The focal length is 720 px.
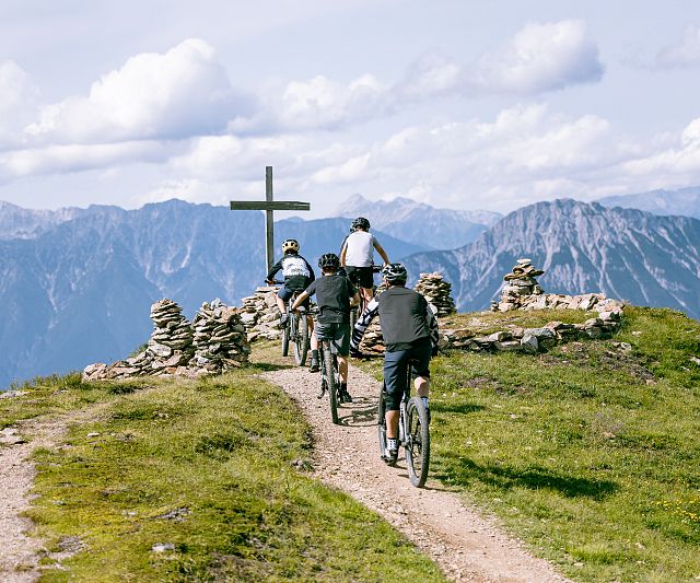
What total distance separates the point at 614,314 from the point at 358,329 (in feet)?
58.5

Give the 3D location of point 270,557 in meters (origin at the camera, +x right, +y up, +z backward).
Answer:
(-1.03, -3.45, -9.39)

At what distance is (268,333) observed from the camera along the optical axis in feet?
107

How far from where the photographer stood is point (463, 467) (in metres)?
14.0

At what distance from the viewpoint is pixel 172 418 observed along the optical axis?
16.1 m

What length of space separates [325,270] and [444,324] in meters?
14.6

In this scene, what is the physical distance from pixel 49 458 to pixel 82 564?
4.86m

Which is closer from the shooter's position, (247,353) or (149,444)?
(149,444)

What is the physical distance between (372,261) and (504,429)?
22.7 ft

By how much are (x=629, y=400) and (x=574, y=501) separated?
9.39 metres

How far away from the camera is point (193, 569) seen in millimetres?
8633

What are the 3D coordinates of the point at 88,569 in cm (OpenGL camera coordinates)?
(-302, -321, -836)

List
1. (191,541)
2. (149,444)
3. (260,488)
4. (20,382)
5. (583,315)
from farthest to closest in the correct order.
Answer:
1. (583,315)
2. (20,382)
3. (149,444)
4. (260,488)
5. (191,541)

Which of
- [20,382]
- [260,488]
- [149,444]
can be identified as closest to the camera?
[260,488]

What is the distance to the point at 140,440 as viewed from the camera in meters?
14.2

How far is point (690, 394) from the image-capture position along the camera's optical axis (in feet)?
75.0

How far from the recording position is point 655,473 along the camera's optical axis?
49.9 feet

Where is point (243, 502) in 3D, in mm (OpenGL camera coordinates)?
(-1593, -3154, -10820)

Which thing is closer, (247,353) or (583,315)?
(247,353)

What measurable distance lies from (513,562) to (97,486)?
21.2 feet

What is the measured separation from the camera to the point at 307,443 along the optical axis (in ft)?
50.2

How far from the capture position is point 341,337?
16.3m

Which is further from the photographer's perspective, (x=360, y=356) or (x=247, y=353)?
(x=247, y=353)
